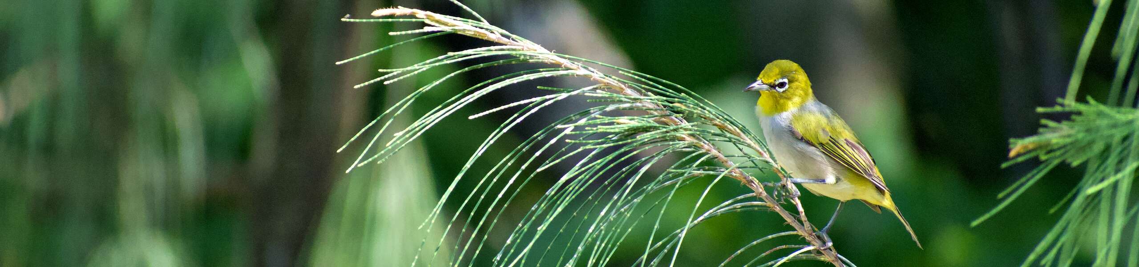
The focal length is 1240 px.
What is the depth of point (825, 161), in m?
0.545
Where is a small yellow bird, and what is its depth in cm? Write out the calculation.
Location: (817, 144)
Edge pixels: (760, 73), (919, 247)
Span in pixels = √((919 - 760)² + (247 - 73)²) = 236 px
Physical span ≈ 10.5 cm
Distance = focal length · physical span / span in pixels = 1240 · 10.5 / 236 = 55.2 cm
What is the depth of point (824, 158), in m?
0.548
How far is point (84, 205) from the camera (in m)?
0.732
